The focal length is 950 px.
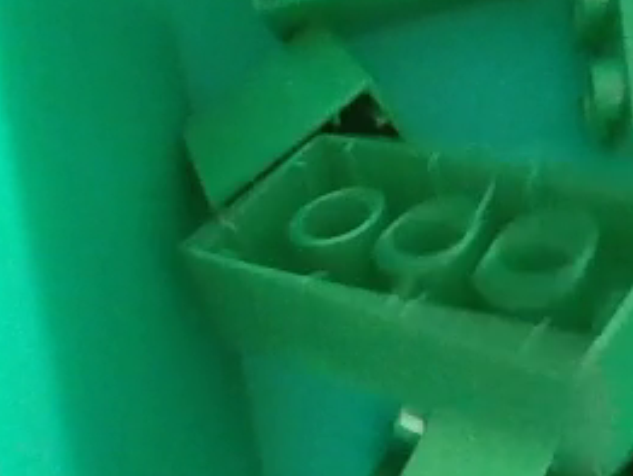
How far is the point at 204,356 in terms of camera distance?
156 mm

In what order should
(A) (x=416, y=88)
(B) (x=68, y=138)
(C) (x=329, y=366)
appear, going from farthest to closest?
(A) (x=416, y=88) → (C) (x=329, y=366) → (B) (x=68, y=138)

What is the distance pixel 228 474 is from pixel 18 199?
66 millimetres

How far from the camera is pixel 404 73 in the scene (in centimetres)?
17.8

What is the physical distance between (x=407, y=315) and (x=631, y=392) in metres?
0.034

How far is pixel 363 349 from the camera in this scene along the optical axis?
0.142 metres

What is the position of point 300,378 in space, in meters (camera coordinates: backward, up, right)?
(-0.175, -0.026, -0.003)

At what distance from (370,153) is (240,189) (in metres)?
0.024

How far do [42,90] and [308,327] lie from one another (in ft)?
0.173

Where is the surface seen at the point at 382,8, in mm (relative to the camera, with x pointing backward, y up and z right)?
(-171, 40, 12)

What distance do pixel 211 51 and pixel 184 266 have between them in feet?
0.152

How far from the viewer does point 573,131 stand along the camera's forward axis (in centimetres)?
17.2

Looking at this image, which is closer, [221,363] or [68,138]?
[68,138]

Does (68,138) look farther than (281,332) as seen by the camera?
No

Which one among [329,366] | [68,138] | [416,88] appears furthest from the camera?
[416,88]

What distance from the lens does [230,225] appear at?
153 millimetres

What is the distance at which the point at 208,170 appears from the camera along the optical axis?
0.538 feet

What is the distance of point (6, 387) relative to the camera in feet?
0.347

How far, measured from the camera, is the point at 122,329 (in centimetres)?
12.7

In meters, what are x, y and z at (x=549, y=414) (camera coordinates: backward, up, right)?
(-0.132, -0.025, 0.033)

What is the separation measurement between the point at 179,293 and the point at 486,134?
0.064 metres

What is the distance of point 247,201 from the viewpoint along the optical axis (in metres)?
0.154

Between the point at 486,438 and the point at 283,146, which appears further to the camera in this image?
the point at 283,146
